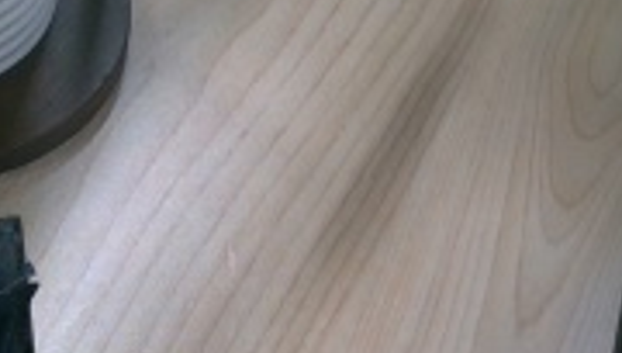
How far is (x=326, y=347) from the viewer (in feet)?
0.63

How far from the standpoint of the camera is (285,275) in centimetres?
19.9

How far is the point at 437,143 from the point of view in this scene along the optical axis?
237 mm

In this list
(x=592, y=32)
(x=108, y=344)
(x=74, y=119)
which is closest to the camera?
(x=108, y=344)

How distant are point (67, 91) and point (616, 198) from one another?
171 mm

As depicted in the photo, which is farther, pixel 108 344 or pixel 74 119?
pixel 74 119

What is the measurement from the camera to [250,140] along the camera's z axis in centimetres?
21.9

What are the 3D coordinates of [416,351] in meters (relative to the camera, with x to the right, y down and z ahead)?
(0.028, 0.046, 0.198)

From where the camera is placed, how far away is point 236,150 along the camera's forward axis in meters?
0.22

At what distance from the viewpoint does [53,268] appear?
0.18 meters

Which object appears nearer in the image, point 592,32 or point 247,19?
point 247,19

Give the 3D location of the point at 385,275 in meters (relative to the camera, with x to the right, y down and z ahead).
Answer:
(0.020, 0.027, 0.208)

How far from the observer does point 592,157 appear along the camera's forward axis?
0.25m

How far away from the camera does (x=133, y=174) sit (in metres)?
0.20

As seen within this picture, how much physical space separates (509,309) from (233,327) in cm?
8.0

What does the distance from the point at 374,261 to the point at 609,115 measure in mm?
108

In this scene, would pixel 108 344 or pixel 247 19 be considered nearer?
pixel 108 344

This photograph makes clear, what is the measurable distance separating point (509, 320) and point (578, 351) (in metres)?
0.02

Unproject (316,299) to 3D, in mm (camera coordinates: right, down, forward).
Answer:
(1, 33, 198)

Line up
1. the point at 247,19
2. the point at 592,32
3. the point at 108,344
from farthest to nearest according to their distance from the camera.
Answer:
1. the point at 592,32
2. the point at 247,19
3. the point at 108,344

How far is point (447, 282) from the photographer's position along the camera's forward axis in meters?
0.21

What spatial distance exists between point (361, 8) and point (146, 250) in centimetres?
11.6

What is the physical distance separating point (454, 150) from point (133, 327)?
0.374 ft
